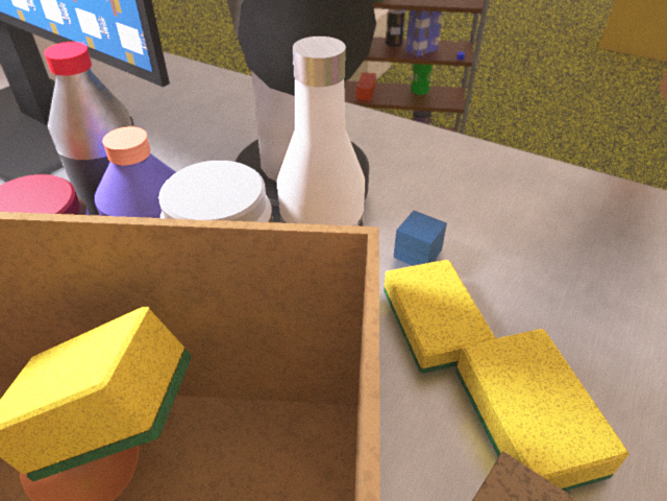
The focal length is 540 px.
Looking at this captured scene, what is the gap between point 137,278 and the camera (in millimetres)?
319

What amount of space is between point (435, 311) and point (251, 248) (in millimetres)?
194

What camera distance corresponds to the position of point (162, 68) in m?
0.454

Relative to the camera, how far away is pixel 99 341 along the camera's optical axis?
0.911 feet

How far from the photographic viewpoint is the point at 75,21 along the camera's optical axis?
485mm

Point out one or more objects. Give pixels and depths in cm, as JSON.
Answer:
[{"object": "block", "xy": [419, 239], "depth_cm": 48.5}, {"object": "sponge", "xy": [92, 396], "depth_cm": 24.3}]

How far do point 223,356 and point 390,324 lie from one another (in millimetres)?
153

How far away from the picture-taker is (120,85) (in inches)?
30.50

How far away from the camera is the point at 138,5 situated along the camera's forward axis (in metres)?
0.421

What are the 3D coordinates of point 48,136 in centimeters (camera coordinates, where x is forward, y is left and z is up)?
(65.6, 34.3, 13.7)

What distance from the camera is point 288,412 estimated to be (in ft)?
1.295

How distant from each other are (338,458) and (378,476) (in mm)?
189

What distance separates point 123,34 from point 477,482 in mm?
438

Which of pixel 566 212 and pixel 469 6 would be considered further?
pixel 469 6

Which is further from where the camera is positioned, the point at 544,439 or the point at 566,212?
the point at 566,212

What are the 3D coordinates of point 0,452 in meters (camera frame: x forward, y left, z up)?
(0.271, 0.166, -0.100)

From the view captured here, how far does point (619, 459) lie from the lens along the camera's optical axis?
34.2 cm

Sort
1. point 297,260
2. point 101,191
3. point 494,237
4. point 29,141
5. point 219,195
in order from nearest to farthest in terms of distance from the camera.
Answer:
point 297,260 < point 219,195 < point 101,191 < point 494,237 < point 29,141
